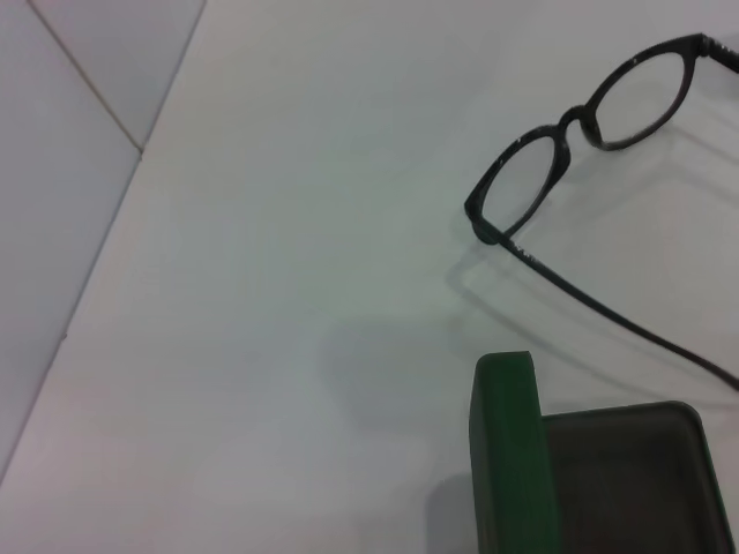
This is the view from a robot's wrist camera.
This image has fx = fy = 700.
The distance from the camera to pixel (573,424) comes out to two hundred ninety-one millimetres.
The 3D distance between pixel (595,79) and pixel (328,186) comes to one hundred sixty-six millimetres.
Measured from the camera, pixel (595,79) sits behind pixel (726,382) by one hundred sixteen millimetres.
Along the camera's viewing axis, pixel (345,269) is three hundred eighty millimetres out.
A straight line from pixel (345,269) to pixel (573,424) would be one hundred forty-six millimetres long.
From the lens, pixel (328,186) is about four hundred nineteen millimetres away.
The distance between the lens and pixel (545,66) is four hundred twenty-six millimetres.
